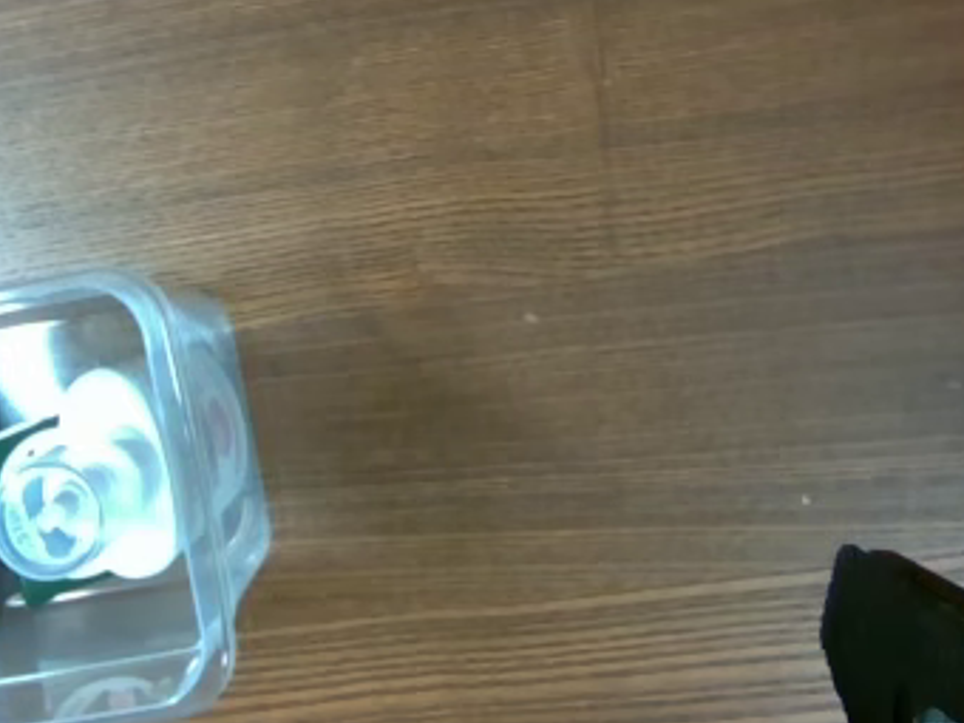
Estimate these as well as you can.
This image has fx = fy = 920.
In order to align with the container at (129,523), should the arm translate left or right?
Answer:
left
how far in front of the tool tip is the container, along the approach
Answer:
7.3 in
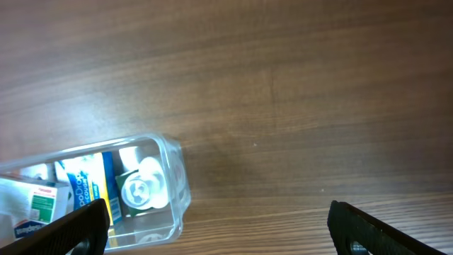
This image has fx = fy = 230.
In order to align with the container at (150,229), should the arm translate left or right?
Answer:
left
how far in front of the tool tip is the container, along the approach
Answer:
7.5 in
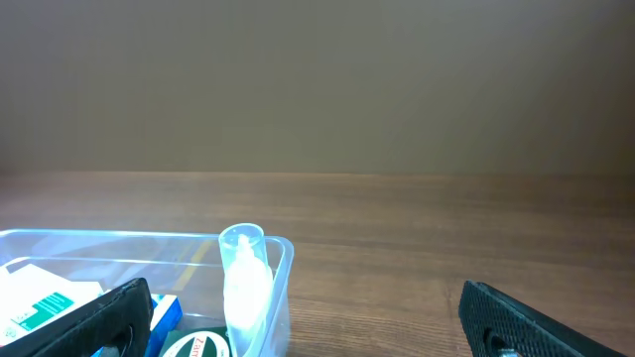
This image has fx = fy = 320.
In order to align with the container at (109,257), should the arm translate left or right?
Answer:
left
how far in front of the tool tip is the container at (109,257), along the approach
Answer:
7.2 in
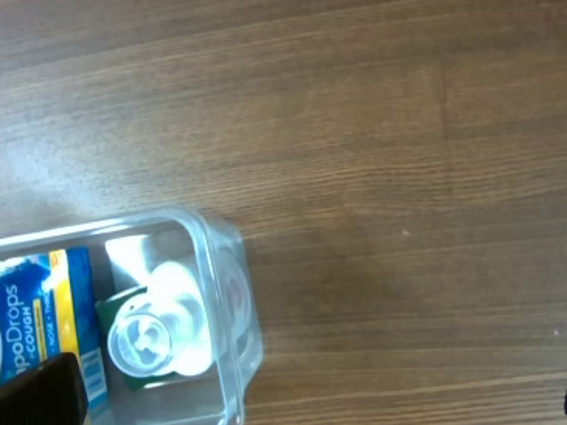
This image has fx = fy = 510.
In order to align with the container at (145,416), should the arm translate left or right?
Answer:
left
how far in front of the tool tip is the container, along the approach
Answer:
7.6 in
